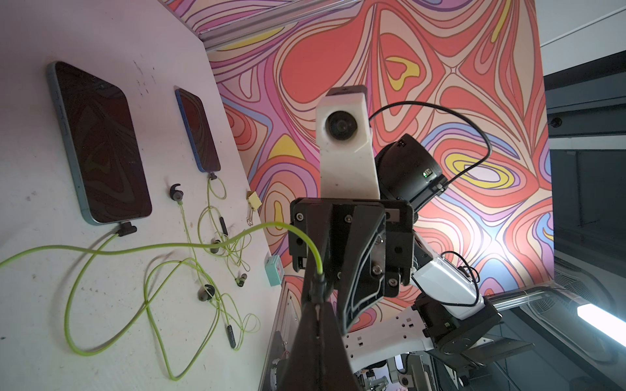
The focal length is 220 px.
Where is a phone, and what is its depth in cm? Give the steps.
Location: (90, 102)
Edges: (82, 70), (120, 221)
Apparent size = √((120 - 82)² + (221 - 70)²) = 156 px
True size ≈ 14.9 cm
Distance = focal length · true size / apparent size = 220 · 14.9 / 156 = 21.0 cm
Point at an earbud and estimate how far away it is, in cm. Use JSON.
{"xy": [174, 193], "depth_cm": 30.9}
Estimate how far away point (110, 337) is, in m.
0.193
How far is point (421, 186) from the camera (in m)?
0.237
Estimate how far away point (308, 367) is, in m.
0.062
